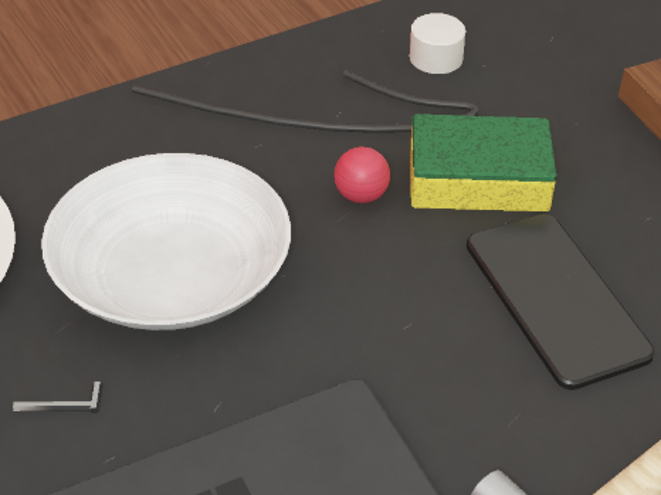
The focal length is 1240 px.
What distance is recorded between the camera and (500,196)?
2.820 feet

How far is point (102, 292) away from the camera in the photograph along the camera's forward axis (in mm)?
803

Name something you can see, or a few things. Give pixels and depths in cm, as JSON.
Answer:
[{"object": "sponge", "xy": [481, 163], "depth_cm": 85.3}, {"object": "phone", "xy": [559, 301], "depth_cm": 79.9}]

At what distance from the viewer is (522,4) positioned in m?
1.052

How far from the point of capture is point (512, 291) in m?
0.805

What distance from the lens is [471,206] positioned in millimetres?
867

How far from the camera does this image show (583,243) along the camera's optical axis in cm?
84.9

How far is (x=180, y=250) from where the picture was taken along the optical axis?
0.835 metres

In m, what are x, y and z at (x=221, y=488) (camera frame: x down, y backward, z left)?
(0.134, -0.691, 0.060)

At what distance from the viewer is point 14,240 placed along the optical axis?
82.4cm
